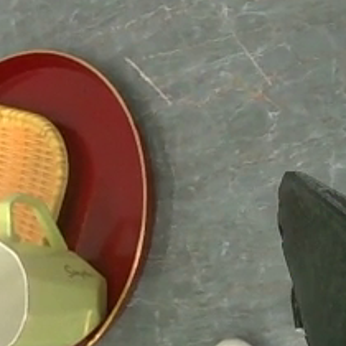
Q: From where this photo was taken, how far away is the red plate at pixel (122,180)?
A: 552 millimetres
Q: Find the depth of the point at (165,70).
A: 552 millimetres
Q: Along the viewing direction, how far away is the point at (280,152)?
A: 488 millimetres
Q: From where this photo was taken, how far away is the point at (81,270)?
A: 504 millimetres
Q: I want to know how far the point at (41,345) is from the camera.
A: 469 millimetres
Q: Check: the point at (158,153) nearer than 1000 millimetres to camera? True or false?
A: true
